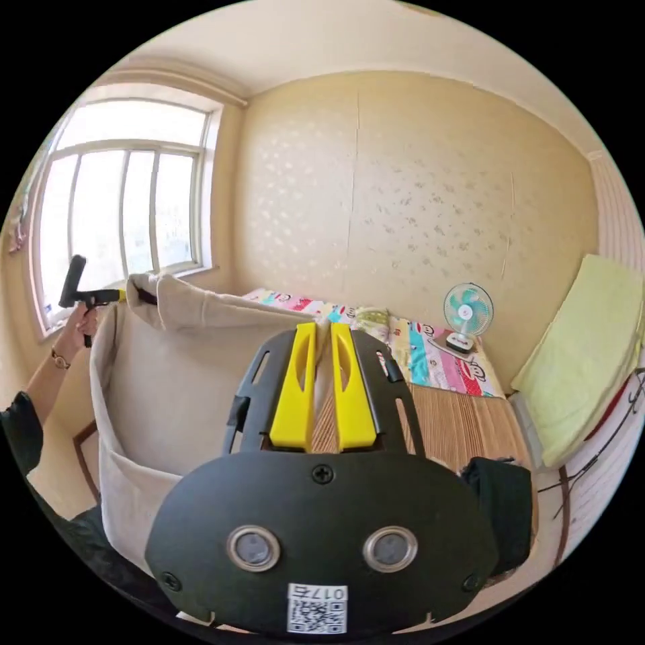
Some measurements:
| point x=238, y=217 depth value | 186 cm. |
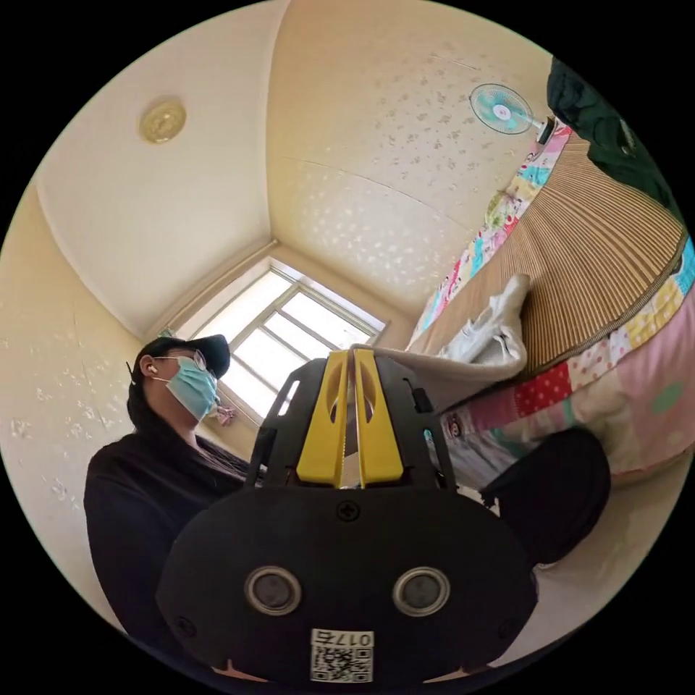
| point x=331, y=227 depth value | 222 cm. |
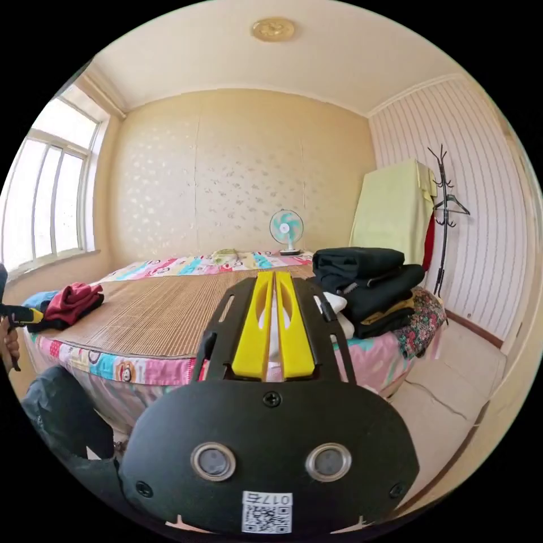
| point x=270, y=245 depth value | 203 cm. |
